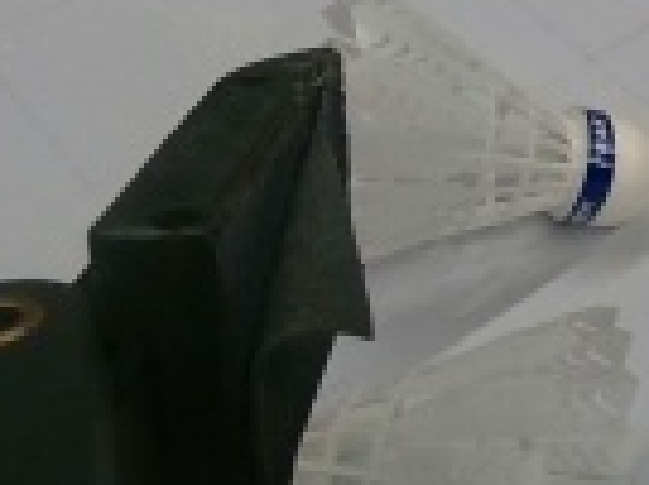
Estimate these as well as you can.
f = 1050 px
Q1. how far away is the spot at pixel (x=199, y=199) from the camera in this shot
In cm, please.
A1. About 8.5 cm.

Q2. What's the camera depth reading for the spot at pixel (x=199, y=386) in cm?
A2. About 8.5 cm.

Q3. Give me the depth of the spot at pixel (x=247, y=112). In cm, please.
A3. About 10.1 cm.

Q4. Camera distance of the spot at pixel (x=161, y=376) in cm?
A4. About 8.5 cm.

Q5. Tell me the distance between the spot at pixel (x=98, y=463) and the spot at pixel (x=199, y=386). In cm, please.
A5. About 1.4 cm.

